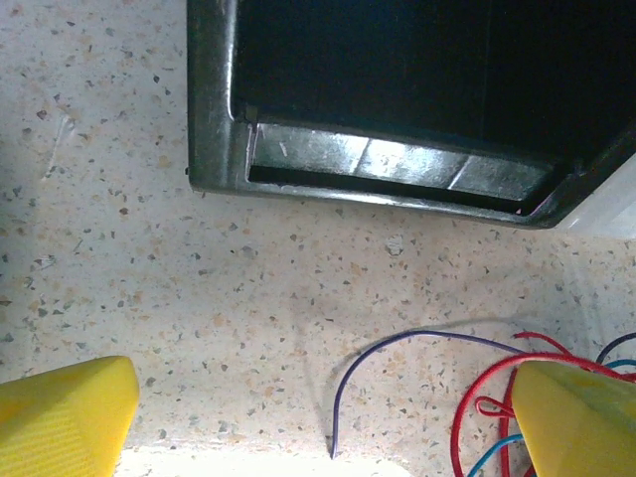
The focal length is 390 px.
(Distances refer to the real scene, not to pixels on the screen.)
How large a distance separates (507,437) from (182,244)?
0.500ft

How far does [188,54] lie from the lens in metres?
0.078

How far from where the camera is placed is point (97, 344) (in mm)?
124

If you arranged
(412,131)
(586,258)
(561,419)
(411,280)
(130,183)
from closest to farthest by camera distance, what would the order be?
(561,419) < (412,131) < (130,183) < (411,280) < (586,258)

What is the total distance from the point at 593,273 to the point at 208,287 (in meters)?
0.169

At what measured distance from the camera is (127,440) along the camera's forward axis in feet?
0.415

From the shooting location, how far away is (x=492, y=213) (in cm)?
12.3

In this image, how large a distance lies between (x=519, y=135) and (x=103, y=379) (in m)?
0.147

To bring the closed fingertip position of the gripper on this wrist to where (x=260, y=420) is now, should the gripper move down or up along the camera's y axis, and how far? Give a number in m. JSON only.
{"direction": "down", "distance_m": 0.031}

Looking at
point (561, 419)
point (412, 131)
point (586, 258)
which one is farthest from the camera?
point (586, 258)

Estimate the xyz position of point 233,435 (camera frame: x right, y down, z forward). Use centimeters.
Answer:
(-3.0, 6.9, 13.5)

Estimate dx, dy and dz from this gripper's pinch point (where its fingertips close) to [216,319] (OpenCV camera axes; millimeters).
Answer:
(-37, -6, 41)

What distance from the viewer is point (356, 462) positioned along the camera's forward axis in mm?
146

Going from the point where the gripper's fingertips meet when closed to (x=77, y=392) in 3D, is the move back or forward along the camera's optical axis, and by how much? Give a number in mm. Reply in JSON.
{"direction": "back", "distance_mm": 20}

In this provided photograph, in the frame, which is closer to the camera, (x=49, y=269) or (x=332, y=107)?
(x=49, y=269)

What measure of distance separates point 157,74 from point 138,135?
0.072 feet

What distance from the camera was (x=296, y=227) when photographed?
5.55 inches

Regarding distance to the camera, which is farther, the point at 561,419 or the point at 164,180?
the point at 164,180

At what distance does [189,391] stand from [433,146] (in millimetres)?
111

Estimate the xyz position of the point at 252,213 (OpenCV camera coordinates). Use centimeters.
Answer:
(-2.3, -0.9, 13.7)

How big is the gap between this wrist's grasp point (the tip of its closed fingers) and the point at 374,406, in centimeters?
6.6

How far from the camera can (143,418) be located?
0.128m

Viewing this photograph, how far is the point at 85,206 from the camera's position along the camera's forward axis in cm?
12.4

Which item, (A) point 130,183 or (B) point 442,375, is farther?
(B) point 442,375

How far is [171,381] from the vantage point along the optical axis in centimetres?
13.0

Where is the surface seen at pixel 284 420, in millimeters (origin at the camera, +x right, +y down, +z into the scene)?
(-12, 66, 140)

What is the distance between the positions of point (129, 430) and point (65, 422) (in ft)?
0.218
